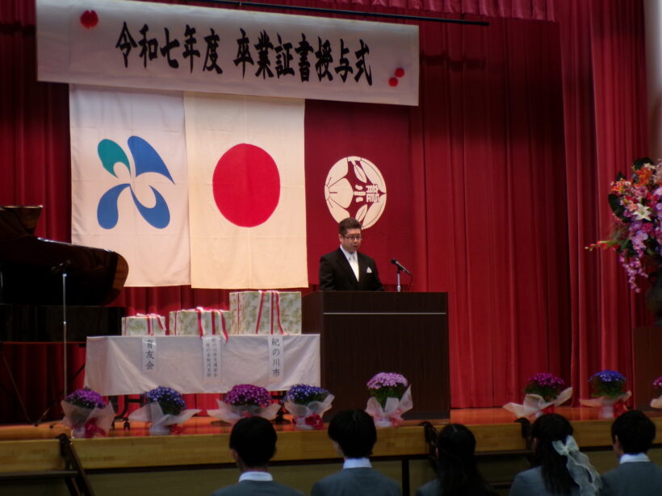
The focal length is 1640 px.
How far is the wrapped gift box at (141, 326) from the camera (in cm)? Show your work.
Edges: (121, 325), (166, 324)
Actual span ≈ 34.7 cm
Span in the image = sqrt((166 - 121)^2 + (325 - 324)^2) = 45 px
Distance from the camera = focal length * actual span / span in the image = 1640 * 34.7 / 45 = 1264.6 cm
